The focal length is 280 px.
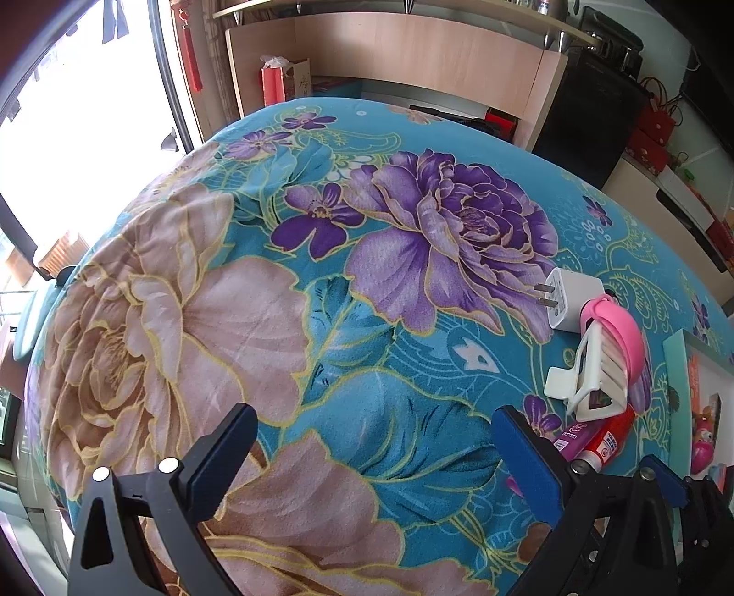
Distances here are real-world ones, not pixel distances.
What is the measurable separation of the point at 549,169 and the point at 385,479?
372mm

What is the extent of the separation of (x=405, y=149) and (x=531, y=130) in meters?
0.77

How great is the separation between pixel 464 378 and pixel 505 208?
0.17m

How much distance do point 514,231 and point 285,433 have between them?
0.22 m

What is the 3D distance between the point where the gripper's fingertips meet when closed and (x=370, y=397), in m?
0.009

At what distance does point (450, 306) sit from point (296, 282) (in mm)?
96

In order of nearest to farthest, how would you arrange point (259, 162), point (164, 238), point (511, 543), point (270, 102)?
1. point (511, 543)
2. point (164, 238)
3. point (259, 162)
4. point (270, 102)

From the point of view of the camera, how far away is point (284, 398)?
0.444 feet

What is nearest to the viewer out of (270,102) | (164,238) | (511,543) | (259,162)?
(511,543)

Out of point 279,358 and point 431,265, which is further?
point 431,265

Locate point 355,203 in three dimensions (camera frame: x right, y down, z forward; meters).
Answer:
(-0.013, -0.091, 0.201)

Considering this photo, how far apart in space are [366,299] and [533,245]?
0.498ft

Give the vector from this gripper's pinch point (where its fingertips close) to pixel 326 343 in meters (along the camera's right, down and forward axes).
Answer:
(-0.024, -0.024, 0.021)

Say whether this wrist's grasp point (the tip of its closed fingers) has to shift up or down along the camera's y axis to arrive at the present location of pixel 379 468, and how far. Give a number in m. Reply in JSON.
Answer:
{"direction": "down", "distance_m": 0.035}

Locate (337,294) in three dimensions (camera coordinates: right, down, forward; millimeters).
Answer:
(-21, -17, 167)

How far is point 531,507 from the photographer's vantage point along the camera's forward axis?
0.07 meters

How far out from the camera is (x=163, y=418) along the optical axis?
124mm

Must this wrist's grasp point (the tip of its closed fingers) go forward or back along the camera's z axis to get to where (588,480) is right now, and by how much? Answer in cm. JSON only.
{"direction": "back", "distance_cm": 7.6}

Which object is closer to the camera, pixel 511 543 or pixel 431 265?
pixel 511 543

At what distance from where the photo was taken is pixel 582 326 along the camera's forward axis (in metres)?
0.14

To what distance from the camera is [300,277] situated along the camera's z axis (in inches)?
6.74

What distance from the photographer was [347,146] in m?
0.25

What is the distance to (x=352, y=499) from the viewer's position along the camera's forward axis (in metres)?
0.12

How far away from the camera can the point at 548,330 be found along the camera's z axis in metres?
0.17

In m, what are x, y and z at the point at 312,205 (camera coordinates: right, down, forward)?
(-0.045, -0.088, 0.194)

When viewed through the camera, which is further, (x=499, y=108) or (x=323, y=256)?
(x=499, y=108)

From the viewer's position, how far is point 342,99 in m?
0.32
